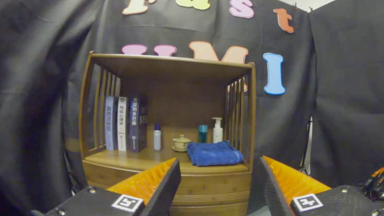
Prompt: Compute the depth of the wooden cabinet at pixel [210, 184] in camera coordinates. (in cm) Round it.
Response: 45

Prompt: For the log: distance between the wooden cabinet at pixel [210, 184] and the point at [364, 87], in cm? Round it.
Response: 104

Prompt: How far is it from the point at [316, 139] over to the point at [285, 122], in cm? Round it.
Response: 36

Prompt: Tell me how far into the scene the point at [268, 95] sits, measured from the camera. (in cm) Round it.
Response: 94

Prompt: closest to cam between the point at [316, 139] and the point at [364, 87]?
Response: point at [364, 87]

Prompt: Does the camera see the point at [285, 122] from a shorter distance than the point at [116, 121]?
Response: no

